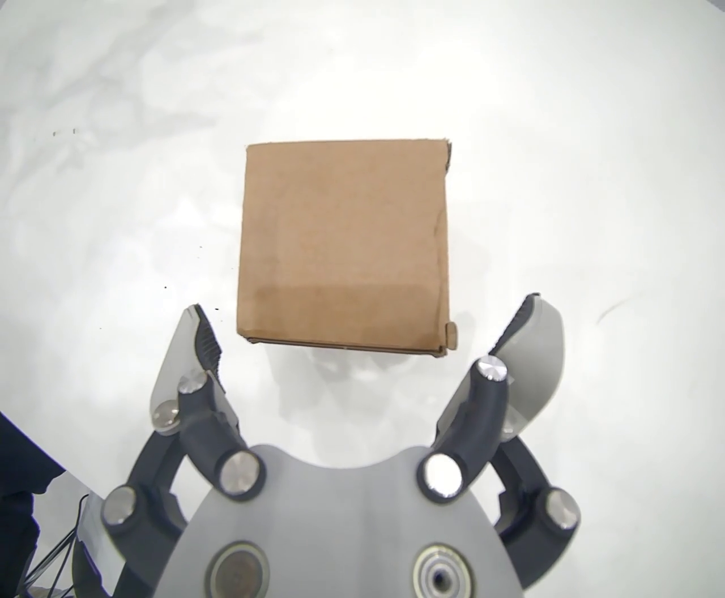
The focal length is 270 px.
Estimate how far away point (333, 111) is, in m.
0.195
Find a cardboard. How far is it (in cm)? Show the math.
Location: (343, 256)
Edge pixels: (241, 248), (447, 248)
Apparent size = 447 − 241 = 206 px
Real size ≈ 8.1 cm
Depth = focal length × real size / apparent size = 270 × 8.1 / 206 = 10.6 cm
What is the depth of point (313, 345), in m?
0.107
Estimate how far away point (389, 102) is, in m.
0.192
